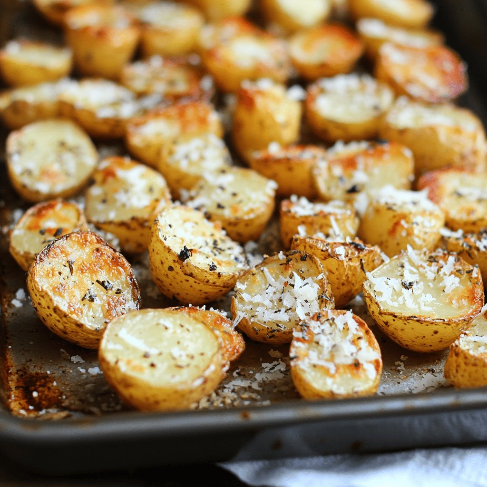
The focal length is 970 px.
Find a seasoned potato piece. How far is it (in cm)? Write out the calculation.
Location: (160, 359)
Opposite edges: (99, 350), (222, 367)
Apparent size = sqrt((222 - 99)^2 + (367 - 350)^2) = 124 px
True size ≈ 4.3 cm
Depth = focal length * true size / apparent size = 970 * 4.3 / 124 = 33.6 cm
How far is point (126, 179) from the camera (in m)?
0.420
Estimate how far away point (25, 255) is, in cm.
39.3
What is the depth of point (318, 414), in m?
0.320
